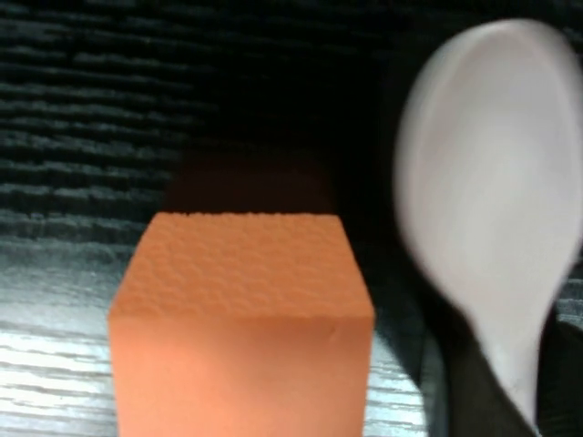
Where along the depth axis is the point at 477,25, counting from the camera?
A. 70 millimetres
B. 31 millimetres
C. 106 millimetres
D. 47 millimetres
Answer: C
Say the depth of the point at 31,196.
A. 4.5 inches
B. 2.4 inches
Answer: A
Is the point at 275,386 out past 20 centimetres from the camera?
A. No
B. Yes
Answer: A
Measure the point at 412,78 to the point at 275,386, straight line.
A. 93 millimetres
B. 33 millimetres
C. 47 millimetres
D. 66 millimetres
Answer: D
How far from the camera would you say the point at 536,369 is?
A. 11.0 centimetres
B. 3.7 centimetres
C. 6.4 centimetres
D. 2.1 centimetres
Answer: A
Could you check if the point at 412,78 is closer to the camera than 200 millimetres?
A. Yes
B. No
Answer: A
